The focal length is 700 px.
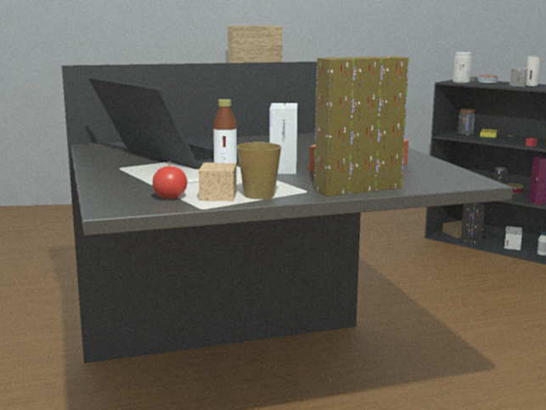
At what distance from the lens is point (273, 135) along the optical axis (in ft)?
5.353

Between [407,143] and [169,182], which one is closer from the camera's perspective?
[169,182]

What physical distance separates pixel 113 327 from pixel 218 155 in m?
0.840

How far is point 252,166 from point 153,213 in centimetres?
22.2

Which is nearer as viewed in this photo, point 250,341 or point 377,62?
point 377,62

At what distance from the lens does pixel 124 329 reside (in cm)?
223.5

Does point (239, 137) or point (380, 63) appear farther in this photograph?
point (239, 137)

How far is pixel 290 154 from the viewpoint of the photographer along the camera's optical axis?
164.2 centimetres

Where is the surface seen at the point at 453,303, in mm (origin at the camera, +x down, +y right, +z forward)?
(380, 695, 2690)

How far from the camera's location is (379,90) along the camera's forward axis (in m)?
1.444

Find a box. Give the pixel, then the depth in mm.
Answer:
(285,135), 1630 mm

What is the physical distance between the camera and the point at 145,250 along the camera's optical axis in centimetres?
218.8

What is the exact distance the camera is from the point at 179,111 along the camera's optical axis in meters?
2.107

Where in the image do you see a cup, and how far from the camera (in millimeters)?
(258, 168), 1403 millimeters

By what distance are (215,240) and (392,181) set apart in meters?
0.873

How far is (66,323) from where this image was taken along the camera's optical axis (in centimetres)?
250.9

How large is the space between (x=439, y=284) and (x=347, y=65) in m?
1.691

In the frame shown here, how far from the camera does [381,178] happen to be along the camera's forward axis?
1501mm

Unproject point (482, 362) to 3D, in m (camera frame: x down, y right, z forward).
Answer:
(0.505, 0.671, 2.237)
